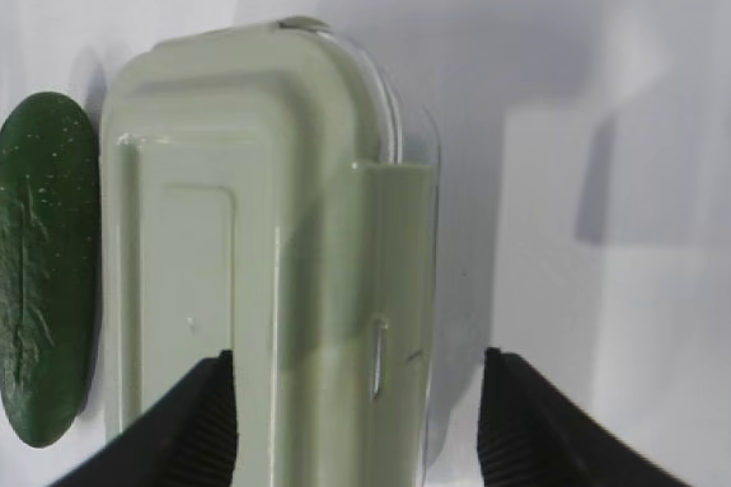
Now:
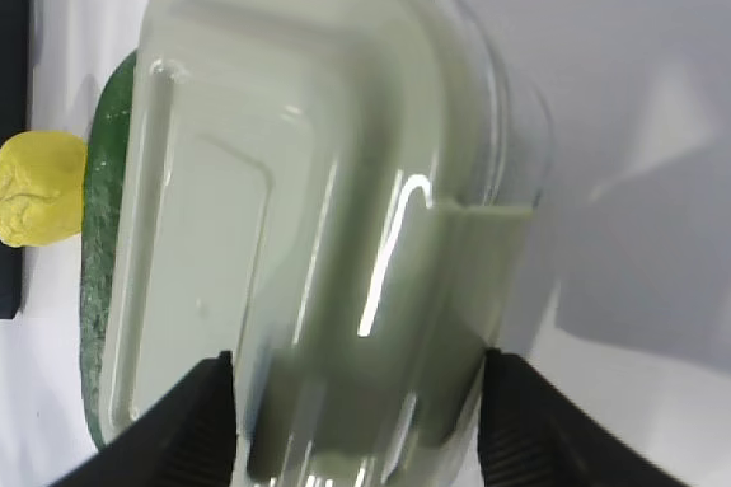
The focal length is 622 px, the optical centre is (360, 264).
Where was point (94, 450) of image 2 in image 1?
[19, 455]
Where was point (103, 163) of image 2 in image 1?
[2, 188]
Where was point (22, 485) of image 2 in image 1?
out of view
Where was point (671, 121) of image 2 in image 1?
hidden
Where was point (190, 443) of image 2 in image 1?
on the gripper
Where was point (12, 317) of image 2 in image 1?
out of view
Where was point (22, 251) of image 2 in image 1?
out of view
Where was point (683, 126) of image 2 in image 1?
hidden
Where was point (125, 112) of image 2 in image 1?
[17, 147]
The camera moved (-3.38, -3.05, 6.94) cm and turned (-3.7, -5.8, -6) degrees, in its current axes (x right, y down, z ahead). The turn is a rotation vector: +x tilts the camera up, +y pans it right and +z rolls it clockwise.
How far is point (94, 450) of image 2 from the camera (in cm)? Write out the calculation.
Match in image 1: (19, 455)
Lens distortion: small
Corrected for the turn = (19, 455) rotated by (3.7, 5.8, 6) degrees = (87, 373)
Parallax in y = 373 - 450 = -77 px
Pixels from centre = 373 - 264 = 109 px
Depth = (focal length × move down - pixels from centre × move ahead) / parallax = (622 × (-3.05) - 109 × 6.94) / (-77) = (-1897.1 - 756.46) / (-77) = -2653.56 / (-77) = 34.5 cm
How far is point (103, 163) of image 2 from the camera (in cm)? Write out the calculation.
Match in image 1: (2, 188)
Lens distortion: small
Corrected for the turn = (2, 188) rotated by (3.7, 5.8, 6) degrees = (89, 119)
Parallax in y = 119 - 163 = -44 px
Pixels from centre = 119 - 264 = -145 px
Depth = (focal length × move down - pixels from centre × move ahead) / parallax = (622 × (-3.05) - (-145) × 6.94) / (-44) = (-1897.1 - (-1006.3)) / (-44) = -890.8 / (-44) = 20.2 cm
